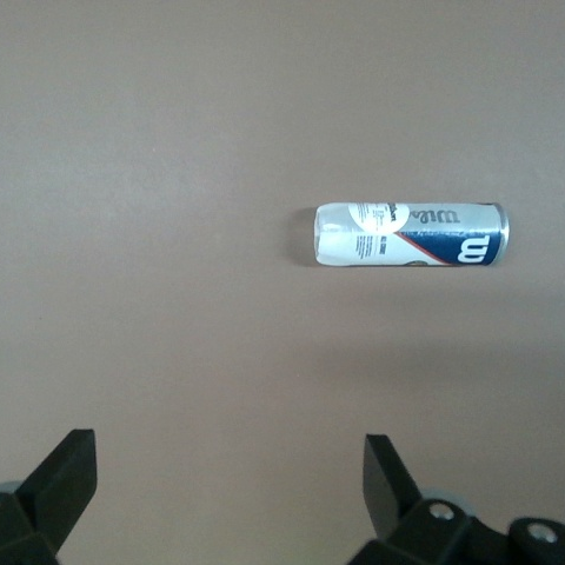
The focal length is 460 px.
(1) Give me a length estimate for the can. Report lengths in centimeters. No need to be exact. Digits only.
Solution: 22
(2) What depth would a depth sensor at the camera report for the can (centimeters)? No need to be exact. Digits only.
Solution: 52
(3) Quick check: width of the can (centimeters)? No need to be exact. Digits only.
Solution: 7
